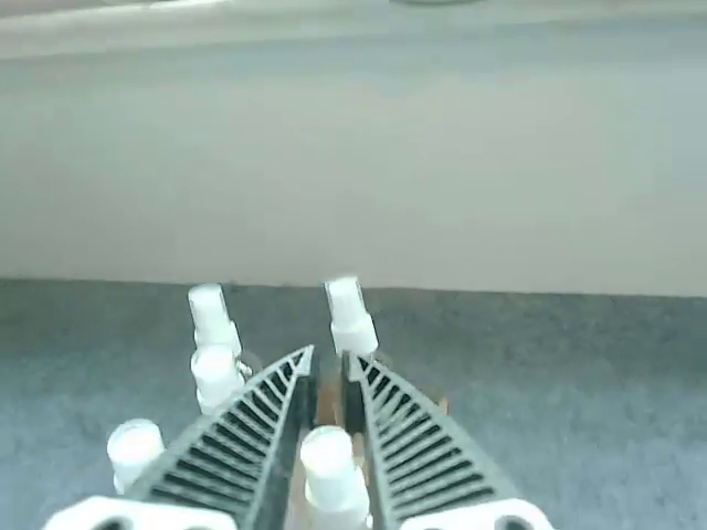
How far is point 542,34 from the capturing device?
347 mm

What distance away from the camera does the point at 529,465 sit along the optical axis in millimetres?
316

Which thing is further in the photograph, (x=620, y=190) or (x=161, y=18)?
(x=620, y=190)

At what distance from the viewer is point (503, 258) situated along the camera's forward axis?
17.72 inches

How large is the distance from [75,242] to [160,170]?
0.484 ft

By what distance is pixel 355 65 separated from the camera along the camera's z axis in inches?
14.93

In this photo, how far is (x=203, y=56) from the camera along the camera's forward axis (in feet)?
1.29

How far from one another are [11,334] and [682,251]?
2.014ft

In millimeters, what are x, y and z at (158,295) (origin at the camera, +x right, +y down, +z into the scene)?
(-214, 30, 513)

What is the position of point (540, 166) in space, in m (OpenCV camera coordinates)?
(0.139, -0.080, 0.399)

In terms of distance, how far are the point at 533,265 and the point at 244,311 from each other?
0.890 ft

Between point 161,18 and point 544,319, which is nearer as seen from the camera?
point 161,18

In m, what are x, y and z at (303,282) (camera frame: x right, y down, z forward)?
(-0.064, 0.017, 0.502)

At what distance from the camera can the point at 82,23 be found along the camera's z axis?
1.232 ft

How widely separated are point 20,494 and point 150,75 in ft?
1.06

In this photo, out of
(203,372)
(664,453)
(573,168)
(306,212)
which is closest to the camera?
(203,372)

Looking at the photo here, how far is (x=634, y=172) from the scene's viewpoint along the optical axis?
1.278 ft

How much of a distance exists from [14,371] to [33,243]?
162 mm

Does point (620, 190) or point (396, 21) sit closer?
point (396, 21)

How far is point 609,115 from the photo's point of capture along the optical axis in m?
0.37

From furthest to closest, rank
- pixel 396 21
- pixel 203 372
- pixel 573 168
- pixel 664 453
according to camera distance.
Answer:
pixel 573 168, pixel 396 21, pixel 664 453, pixel 203 372

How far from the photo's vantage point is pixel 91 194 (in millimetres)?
488

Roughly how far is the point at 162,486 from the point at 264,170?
0.39 meters
